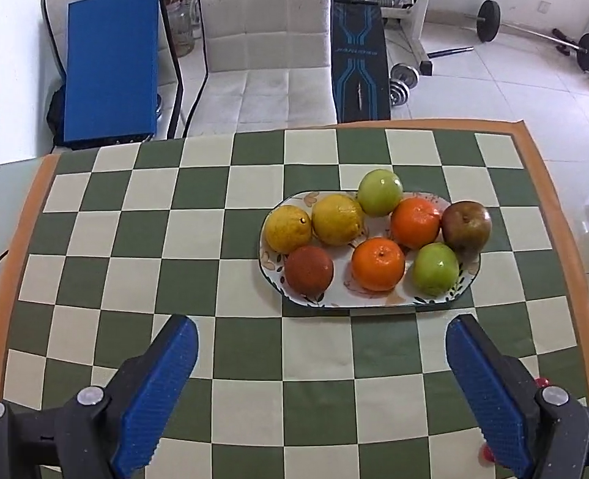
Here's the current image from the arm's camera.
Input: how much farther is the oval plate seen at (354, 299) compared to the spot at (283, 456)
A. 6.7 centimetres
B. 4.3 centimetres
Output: A. 6.7 centimetres
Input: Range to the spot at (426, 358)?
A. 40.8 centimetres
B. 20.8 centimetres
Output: A. 40.8 centimetres
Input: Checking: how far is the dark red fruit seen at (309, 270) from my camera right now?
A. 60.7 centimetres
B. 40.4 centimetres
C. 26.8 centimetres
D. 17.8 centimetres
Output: B. 40.4 centimetres
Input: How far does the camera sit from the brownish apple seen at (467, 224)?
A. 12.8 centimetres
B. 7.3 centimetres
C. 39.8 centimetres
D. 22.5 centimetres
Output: C. 39.8 centimetres
